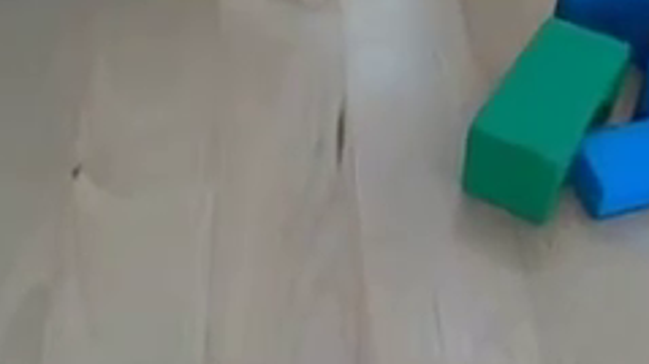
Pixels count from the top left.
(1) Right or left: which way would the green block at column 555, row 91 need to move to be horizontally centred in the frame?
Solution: left
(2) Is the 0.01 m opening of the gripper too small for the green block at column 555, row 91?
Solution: yep
